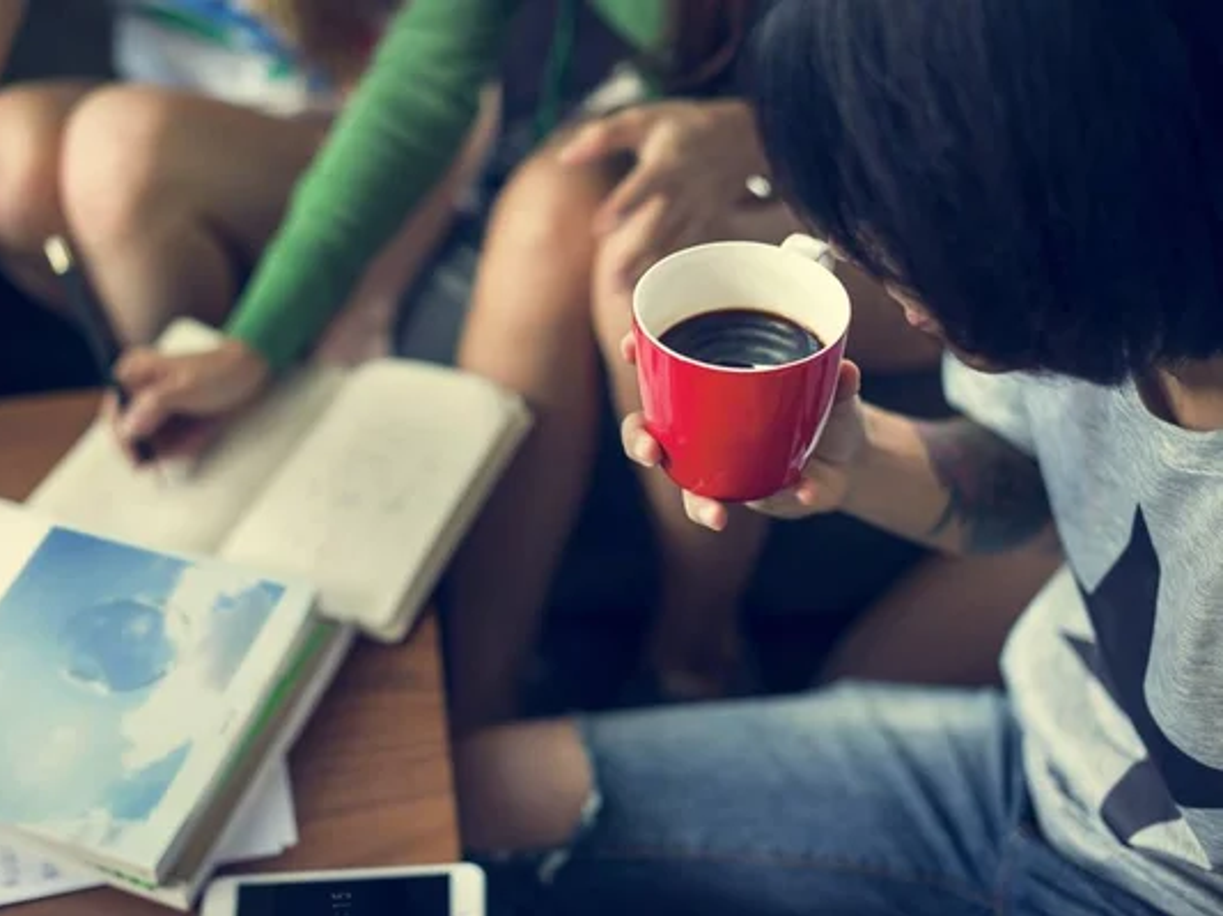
Compute the depth of the pen in hand in camera coordinates.
a) 121.6 centimeters
b) 235.7 centimeters
Answer: a)
Along its longest axis, how long is the pen in hand?
a) 27.9 centimeters
b) 13.6 centimeters
Answer: b)
Depth of the open notebook from the viewer?
a) 204.2 centimeters
b) 114.6 centimeters
Answer: b)
